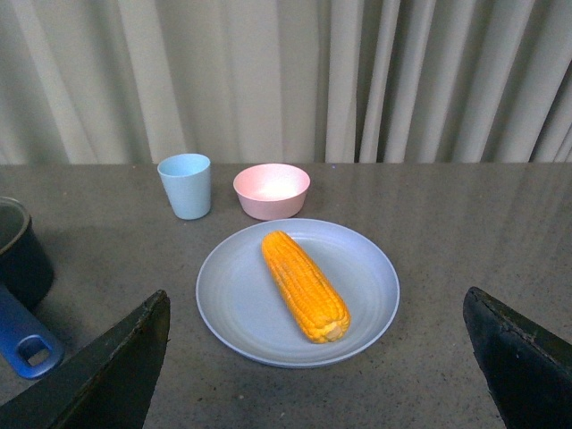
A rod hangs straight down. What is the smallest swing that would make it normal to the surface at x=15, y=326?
8°.

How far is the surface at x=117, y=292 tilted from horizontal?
0°.

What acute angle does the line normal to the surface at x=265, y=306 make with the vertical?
1°.

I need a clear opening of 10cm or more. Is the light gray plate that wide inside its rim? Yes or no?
Yes.

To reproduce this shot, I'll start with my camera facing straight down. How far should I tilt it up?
57°.

